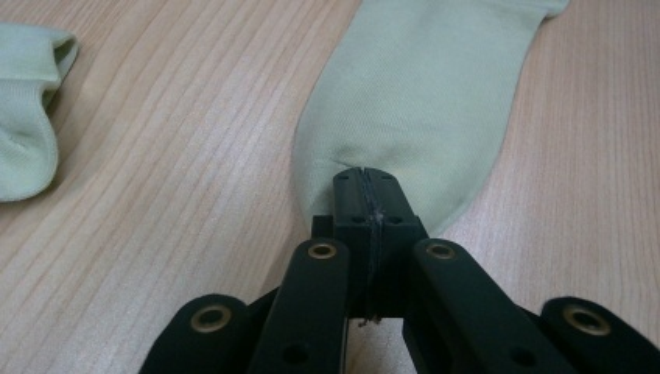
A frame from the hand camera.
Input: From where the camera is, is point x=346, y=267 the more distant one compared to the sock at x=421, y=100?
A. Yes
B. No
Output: B
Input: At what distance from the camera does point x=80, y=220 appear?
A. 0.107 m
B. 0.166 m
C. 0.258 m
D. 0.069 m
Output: A
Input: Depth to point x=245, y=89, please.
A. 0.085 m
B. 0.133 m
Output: B
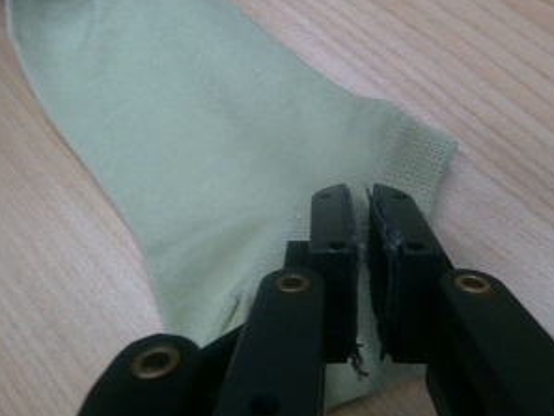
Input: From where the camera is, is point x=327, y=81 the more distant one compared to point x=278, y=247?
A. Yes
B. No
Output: A
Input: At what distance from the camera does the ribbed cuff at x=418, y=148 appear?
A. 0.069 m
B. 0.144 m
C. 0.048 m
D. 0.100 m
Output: D
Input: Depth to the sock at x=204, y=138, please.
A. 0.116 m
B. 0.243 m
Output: A
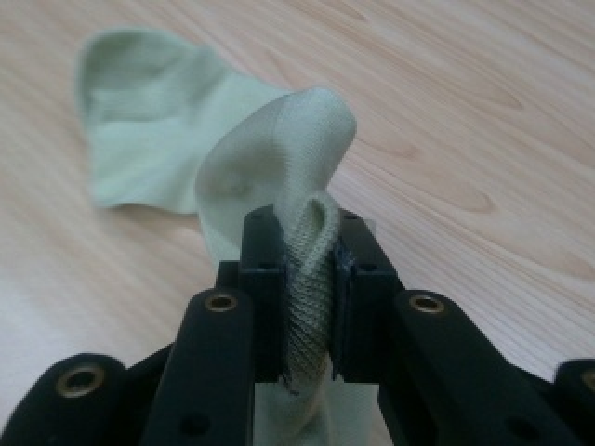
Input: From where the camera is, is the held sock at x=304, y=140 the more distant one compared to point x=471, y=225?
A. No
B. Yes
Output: A
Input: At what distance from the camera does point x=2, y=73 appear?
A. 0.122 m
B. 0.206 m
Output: B
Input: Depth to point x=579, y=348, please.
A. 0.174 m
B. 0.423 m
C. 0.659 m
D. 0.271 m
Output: A
